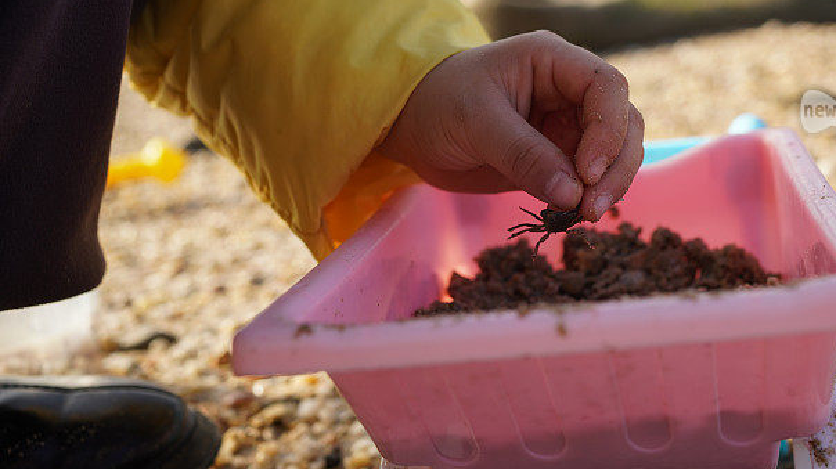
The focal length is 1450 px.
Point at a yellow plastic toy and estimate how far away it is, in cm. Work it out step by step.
Pixel: (148, 163)
Edge pixels: (108, 173), (183, 155)
Apparent span = sqrt((183 - 108)^2 + (173 - 155)^2) = 77 px
Real span: about 6.0 cm
Depth = focal length * real span / apparent span = 1450 * 6.0 / 77 = 113.0 cm
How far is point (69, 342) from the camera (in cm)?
70.2
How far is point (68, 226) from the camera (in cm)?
48.9
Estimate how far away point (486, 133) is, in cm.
46.9
